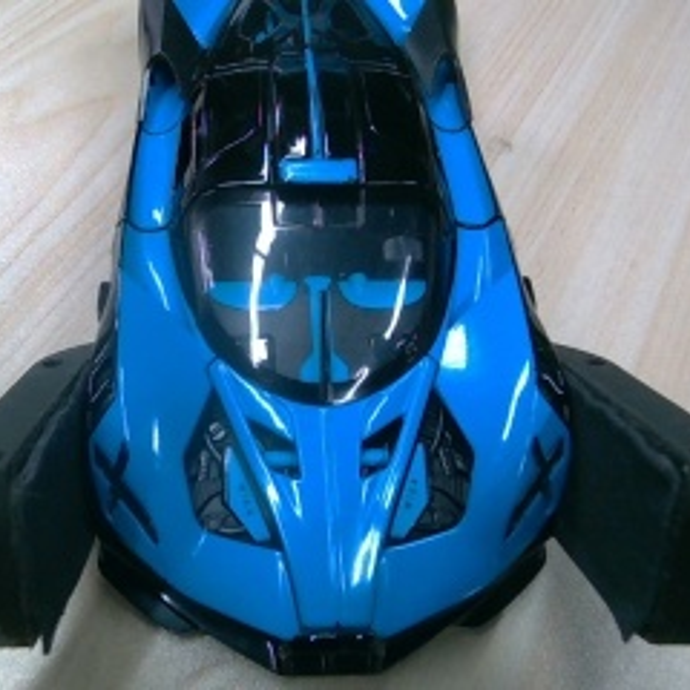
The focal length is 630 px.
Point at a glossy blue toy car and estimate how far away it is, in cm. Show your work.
Location: (329, 432)
Opposite edges: (102, 336), (541, 336)
Span in the image = 541 − 102 = 439 px
Actual span ≈ 6.1 cm
Distance from the camera = focal length × actual span ÷ span in the image = 630 × 6.1 ÷ 439 = 8.8 cm
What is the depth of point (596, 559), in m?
0.075
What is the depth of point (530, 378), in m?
0.082
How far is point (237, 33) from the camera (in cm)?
10.4
